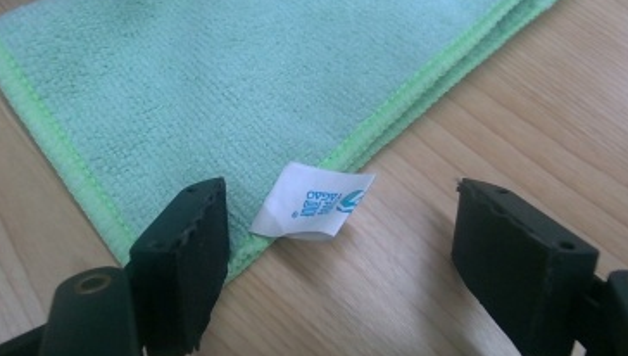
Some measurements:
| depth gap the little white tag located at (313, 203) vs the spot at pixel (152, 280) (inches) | 1.1 |
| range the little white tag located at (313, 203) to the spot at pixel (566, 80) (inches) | 4.2 |
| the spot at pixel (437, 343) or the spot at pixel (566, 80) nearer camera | spot at pixel (437, 343) |
